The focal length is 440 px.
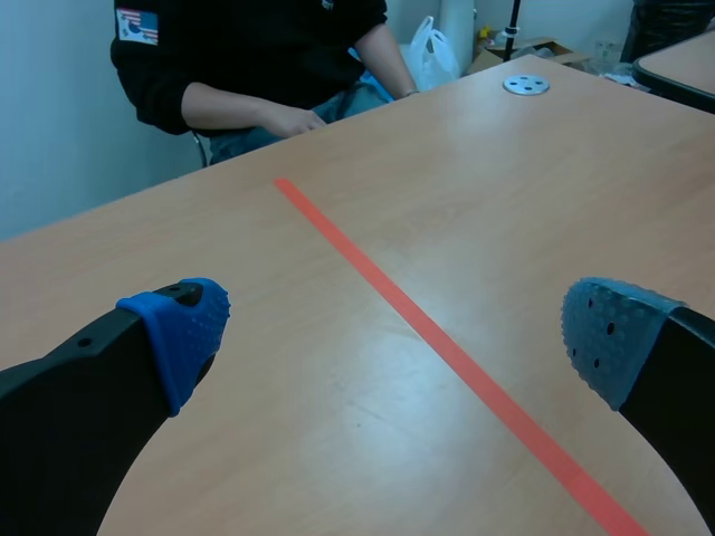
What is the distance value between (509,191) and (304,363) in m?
0.334

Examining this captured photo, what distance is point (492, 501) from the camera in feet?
0.975

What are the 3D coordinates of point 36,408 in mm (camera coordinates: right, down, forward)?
(-46, 19, 62)

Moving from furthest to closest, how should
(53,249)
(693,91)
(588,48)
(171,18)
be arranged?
(588,48)
(171,18)
(693,91)
(53,249)

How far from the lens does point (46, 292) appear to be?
1.536 ft

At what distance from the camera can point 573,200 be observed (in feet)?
1.709

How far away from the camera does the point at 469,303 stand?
420 millimetres

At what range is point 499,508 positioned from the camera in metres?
0.294

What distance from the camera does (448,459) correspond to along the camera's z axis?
319mm

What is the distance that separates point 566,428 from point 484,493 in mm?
83

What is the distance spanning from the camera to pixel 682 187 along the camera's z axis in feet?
1.725

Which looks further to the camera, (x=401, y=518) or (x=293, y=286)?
(x=293, y=286)

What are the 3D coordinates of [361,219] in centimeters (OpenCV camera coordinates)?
(0.0, -6.7, 51.9)

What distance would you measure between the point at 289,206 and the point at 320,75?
490 millimetres

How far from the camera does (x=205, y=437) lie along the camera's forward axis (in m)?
0.342

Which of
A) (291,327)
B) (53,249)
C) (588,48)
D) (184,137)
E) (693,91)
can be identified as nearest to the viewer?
(291,327)

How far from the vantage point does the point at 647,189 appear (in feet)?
1.729

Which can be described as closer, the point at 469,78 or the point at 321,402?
the point at 321,402

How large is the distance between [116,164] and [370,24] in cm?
64.0

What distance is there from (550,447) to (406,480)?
0.358 ft

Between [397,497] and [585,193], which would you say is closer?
[397,497]

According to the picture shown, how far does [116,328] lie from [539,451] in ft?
1.047

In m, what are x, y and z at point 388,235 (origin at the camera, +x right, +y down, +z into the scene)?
(0.030, -0.047, 0.497)
